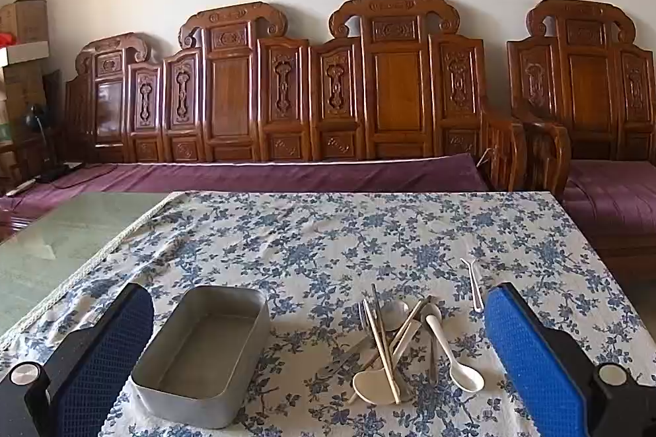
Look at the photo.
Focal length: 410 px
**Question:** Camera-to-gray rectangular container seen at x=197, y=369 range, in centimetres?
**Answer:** 46.7

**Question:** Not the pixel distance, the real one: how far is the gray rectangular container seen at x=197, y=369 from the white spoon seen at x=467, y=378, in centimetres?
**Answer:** 33.6

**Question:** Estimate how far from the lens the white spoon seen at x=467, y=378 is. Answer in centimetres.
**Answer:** 41.5

